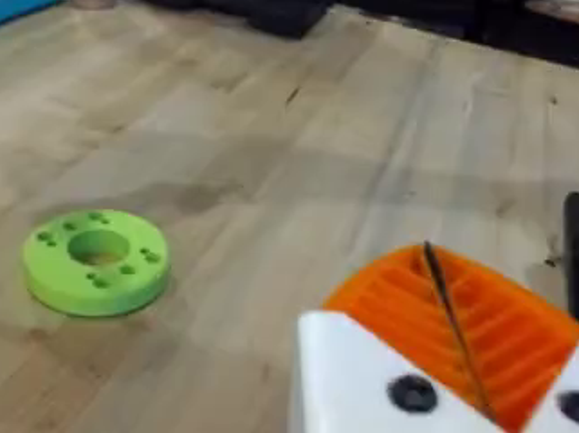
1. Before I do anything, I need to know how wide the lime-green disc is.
~8.6 cm
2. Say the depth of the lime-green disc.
~43.2 cm
